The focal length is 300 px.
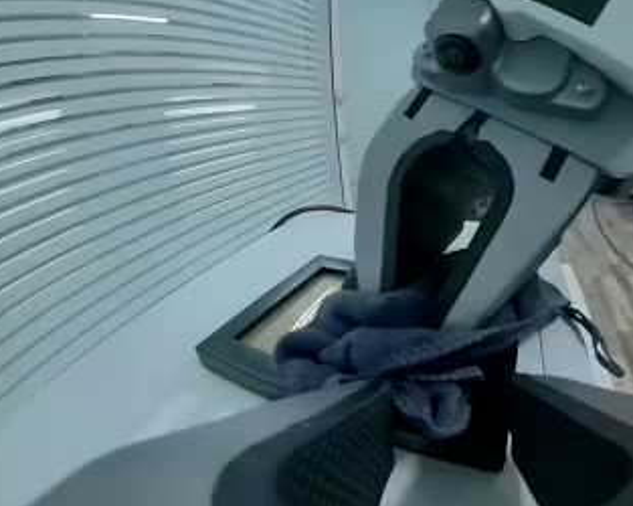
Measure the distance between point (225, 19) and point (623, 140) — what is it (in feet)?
1.876

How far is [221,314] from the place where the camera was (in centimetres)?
22.9

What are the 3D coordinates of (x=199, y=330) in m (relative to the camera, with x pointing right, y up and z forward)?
(-0.079, -0.051, 0.214)

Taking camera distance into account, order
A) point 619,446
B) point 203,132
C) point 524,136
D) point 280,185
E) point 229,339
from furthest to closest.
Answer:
point 280,185 → point 203,132 → point 229,339 → point 524,136 → point 619,446

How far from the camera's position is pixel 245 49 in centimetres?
49.3

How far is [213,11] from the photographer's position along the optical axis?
0.422 m

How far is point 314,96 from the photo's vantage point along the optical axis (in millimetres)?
665

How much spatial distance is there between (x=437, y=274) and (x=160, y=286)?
0.417 m

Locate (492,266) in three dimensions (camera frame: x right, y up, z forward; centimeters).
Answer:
(6.9, -0.7, 10.8)

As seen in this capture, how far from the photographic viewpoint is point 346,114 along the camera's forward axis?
780 mm

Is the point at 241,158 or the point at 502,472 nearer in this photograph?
the point at 502,472

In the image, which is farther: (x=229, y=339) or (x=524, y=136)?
(x=229, y=339)

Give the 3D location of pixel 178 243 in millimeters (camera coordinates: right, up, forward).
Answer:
(-201, 11, 468)

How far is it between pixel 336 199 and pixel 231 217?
0.336 metres

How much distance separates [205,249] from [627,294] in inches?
81.95

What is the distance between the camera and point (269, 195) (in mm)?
614

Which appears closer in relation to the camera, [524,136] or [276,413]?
[276,413]

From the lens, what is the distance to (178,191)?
0.458 metres

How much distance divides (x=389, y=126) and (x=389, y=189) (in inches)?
1.23

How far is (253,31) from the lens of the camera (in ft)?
1.624

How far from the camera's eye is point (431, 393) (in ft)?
0.375

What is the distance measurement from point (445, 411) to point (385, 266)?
6.7cm

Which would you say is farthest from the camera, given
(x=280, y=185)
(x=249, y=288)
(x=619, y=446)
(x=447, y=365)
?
(x=280, y=185)
